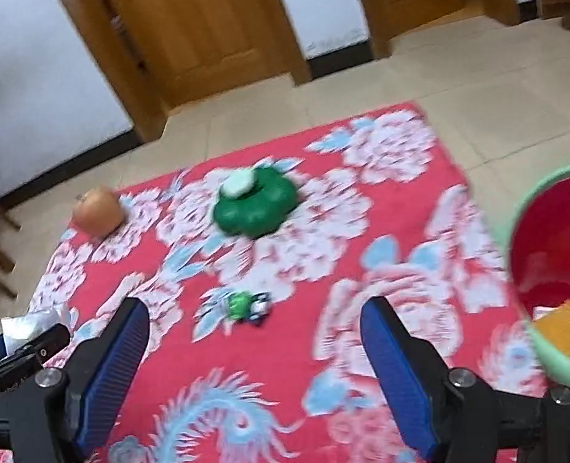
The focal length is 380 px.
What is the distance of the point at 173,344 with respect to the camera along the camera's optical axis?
0.323 meters

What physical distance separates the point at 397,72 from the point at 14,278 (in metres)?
2.153

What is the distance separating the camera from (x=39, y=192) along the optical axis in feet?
6.887

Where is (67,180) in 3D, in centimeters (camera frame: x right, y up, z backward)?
(-136.1, 30.6, -207.4)

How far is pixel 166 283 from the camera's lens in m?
0.381

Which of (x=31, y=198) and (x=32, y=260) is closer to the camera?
(x=32, y=260)

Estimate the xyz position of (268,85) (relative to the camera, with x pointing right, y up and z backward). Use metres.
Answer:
(-0.084, 0.805, -1.976)

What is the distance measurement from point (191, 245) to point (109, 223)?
143mm

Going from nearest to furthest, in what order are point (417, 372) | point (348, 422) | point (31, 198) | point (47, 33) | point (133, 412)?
point (417, 372), point (348, 422), point (133, 412), point (47, 33), point (31, 198)

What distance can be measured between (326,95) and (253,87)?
520 millimetres

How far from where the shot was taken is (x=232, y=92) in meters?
2.070

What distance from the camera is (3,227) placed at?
199.8cm

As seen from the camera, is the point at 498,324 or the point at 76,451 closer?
the point at 76,451

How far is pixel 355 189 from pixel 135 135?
6.117 ft

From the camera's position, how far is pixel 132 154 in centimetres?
197.3

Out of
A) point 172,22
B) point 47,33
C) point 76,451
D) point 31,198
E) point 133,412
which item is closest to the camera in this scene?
point 76,451

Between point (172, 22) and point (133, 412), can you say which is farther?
point (172, 22)

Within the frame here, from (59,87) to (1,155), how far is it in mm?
683

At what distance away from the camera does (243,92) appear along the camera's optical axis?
2023mm

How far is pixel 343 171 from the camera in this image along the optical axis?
41.4cm

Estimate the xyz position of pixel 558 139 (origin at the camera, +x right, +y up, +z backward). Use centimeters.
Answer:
(96.2, 29.4, -103.6)

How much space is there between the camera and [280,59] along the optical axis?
1.937 m

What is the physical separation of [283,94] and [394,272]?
1.710m
